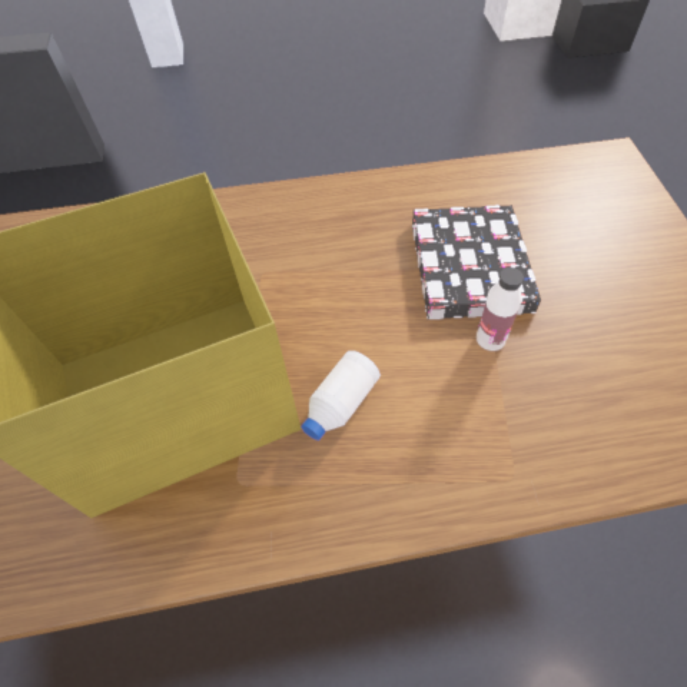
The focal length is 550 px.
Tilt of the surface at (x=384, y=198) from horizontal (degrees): 0 deg
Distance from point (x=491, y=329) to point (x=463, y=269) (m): 0.129 metres
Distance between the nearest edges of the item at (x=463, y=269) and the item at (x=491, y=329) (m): 0.018 metres
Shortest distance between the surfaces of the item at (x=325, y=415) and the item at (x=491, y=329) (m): 0.166 metres
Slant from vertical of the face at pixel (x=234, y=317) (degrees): 90 deg
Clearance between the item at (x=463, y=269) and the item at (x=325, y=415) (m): 0.138 metres
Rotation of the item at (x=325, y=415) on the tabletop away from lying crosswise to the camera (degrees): 55 deg
